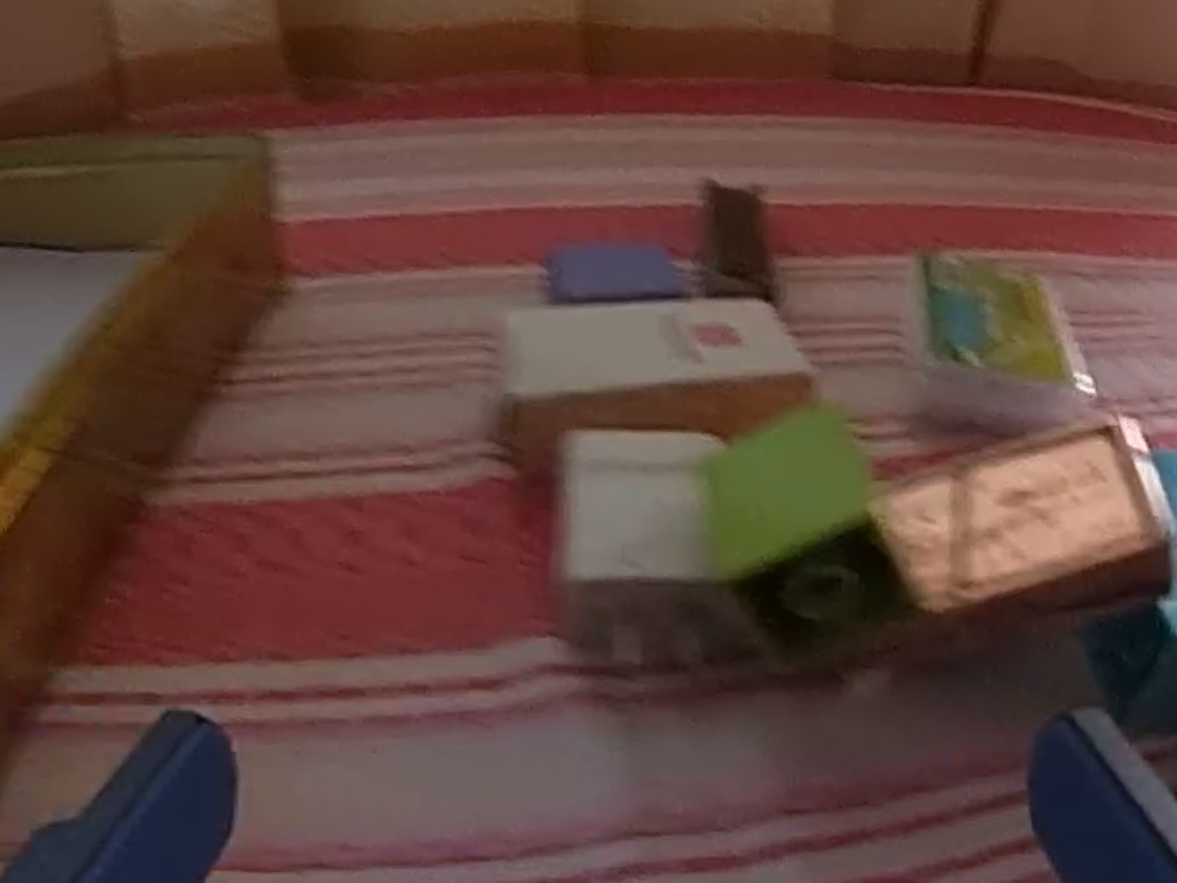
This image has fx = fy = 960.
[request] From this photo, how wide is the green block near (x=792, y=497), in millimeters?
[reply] About 30 mm, judging by the image.
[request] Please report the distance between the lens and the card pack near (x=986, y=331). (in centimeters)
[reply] Depth: 27.3 cm.
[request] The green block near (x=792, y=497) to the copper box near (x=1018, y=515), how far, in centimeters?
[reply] 4.7 cm or so.
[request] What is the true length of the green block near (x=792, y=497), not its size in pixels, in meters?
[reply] That's around 0.046 m.
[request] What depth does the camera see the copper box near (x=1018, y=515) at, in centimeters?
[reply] Around 17.7 cm.
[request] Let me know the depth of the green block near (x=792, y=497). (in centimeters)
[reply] It's roughly 17.4 cm from the lens.
